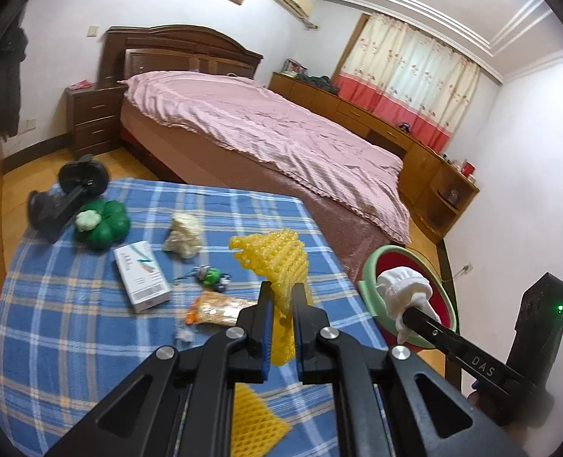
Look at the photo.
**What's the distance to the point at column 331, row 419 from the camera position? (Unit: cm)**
About 19.0 centimetres from the camera.

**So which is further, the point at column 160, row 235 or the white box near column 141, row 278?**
Probably the point at column 160, row 235.

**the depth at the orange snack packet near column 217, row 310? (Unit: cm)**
The camera is 24.3 centimetres from the orange snack packet near column 217, row 310.

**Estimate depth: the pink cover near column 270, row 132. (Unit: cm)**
105.2 centimetres or so.

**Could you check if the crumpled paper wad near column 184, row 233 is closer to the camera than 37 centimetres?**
yes

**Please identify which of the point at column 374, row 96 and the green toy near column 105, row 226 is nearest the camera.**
The green toy near column 105, row 226, I think.

